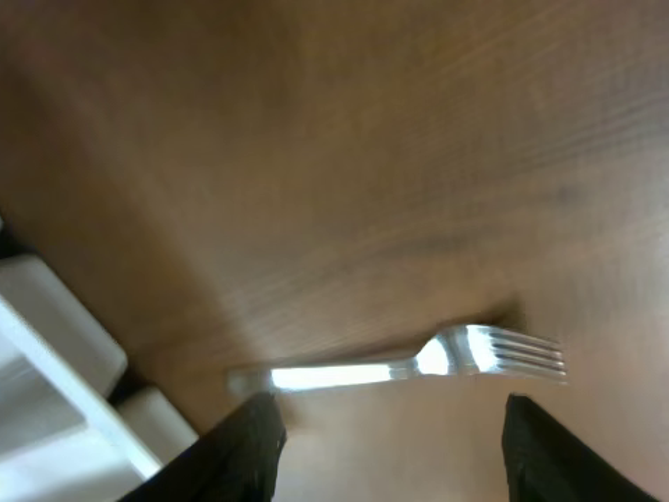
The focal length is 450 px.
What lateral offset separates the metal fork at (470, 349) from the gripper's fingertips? For the metal fork at (470, 349): 4.0cm to the right.
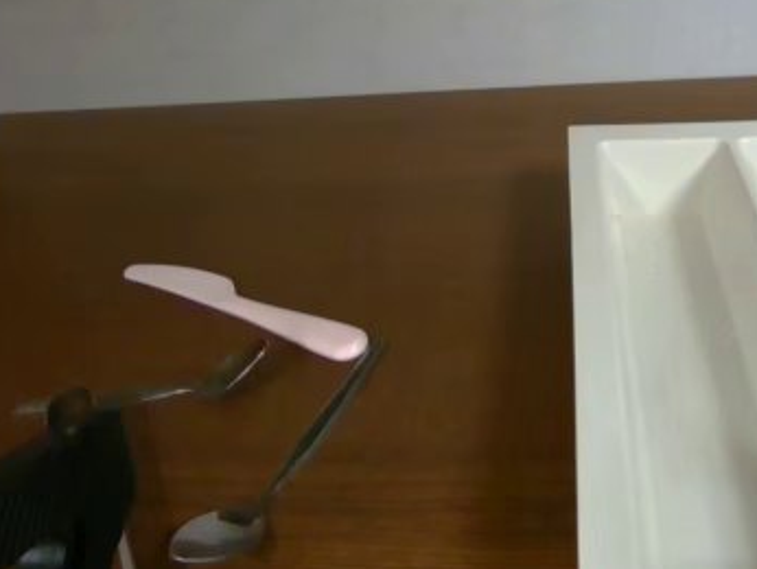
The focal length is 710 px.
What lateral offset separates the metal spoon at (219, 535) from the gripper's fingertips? For the metal spoon at (219, 535): 9.5cm to the left.
